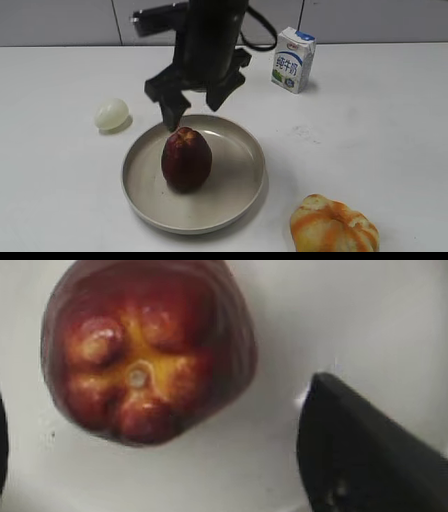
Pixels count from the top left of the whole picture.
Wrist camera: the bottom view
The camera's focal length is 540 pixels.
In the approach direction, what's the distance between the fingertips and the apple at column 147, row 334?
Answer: 32 millimeters.
